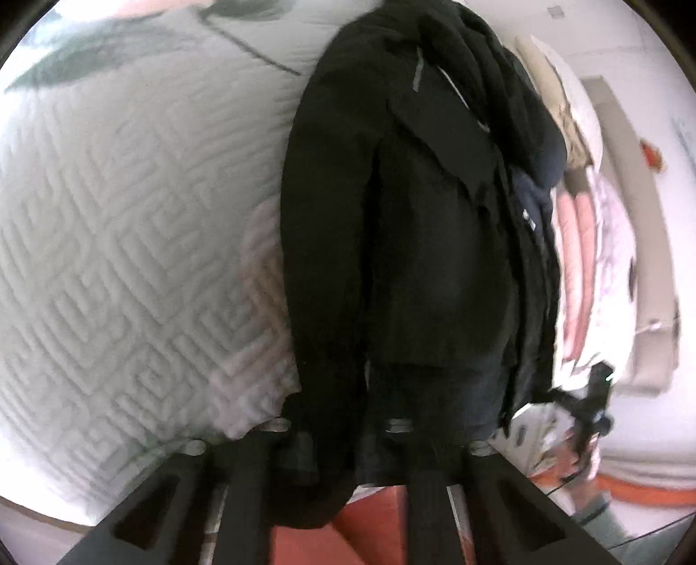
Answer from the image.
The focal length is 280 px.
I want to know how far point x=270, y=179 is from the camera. around 12.4cm
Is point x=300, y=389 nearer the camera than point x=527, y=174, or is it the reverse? point x=300, y=389
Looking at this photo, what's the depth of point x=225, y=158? around 11.0cm
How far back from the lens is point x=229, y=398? around 10.6cm
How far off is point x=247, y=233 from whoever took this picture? around 11.7cm
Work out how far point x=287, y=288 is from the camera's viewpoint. around 12.0cm
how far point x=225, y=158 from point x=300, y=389 around 11.7cm
